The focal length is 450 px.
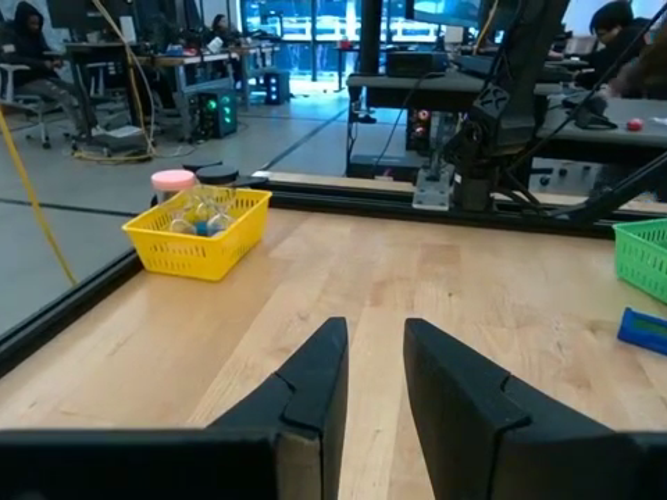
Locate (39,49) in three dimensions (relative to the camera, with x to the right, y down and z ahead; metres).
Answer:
(-2.535, -1.731, 3.848)

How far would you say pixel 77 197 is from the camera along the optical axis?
3.142m

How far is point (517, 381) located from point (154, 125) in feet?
16.174

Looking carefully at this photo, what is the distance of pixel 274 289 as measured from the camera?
1.521ft

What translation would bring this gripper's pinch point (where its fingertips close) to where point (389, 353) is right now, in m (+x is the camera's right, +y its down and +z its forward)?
(0.037, 0.066, 0.265)

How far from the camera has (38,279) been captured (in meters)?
2.116

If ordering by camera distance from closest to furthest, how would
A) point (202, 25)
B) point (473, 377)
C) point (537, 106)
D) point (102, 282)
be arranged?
point (473, 377) → point (102, 282) → point (537, 106) → point (202, 25)

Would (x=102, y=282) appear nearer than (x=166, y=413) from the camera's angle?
No

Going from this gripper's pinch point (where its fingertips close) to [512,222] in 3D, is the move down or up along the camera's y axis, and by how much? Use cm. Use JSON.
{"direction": "up", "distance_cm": 5.7}

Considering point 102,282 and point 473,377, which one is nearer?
point 473,377

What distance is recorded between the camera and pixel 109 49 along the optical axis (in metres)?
3.684

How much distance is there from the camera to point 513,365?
0.361m

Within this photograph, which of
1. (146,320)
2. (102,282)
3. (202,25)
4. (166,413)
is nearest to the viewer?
(166,413)

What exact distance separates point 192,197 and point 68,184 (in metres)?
3.486

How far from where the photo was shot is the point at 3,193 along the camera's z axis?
10.404 ft

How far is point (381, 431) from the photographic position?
0.299 metres

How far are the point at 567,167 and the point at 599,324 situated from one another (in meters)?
0.609

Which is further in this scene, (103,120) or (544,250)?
(103,120)

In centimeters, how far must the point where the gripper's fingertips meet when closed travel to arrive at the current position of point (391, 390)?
24.2

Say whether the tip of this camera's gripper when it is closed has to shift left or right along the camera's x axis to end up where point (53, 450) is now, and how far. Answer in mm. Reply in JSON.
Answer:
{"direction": "left", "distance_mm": 32}

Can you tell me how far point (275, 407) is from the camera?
0.208 feet

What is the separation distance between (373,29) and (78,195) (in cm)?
291.5

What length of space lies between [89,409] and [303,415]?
1.039 feet

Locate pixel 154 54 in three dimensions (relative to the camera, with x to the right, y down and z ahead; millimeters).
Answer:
(-1535, -1677, 3855)

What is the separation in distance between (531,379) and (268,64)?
15.432ft

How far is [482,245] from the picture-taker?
56.5 cm

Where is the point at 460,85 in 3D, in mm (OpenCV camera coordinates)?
(270, -349, 957)
